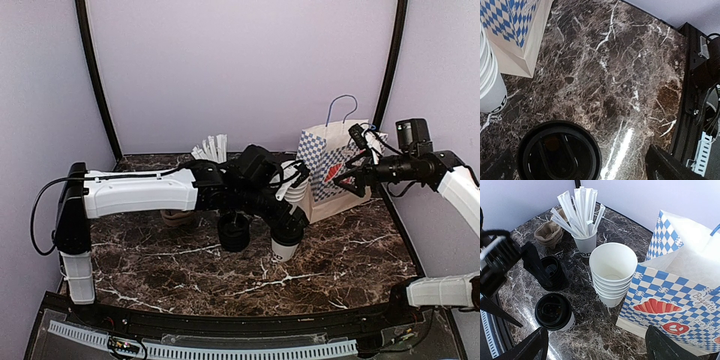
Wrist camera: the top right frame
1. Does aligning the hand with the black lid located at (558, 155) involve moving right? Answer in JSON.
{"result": false}
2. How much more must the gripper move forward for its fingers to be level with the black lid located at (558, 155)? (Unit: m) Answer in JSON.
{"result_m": 0.039}
